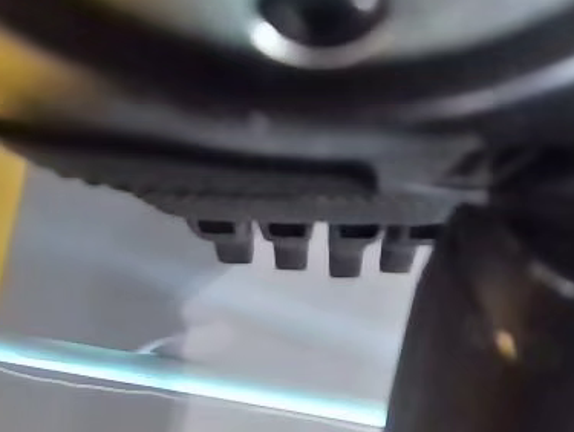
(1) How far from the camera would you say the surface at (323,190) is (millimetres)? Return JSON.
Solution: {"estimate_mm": 69}
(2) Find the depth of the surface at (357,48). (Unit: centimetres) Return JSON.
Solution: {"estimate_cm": 5.4}
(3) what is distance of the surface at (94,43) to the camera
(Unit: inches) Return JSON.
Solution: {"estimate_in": 2.2}
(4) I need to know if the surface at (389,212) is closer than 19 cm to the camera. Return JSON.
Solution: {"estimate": true}
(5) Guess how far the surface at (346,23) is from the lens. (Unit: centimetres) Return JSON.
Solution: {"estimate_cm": 5.3}
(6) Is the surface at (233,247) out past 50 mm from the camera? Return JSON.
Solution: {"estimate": true}
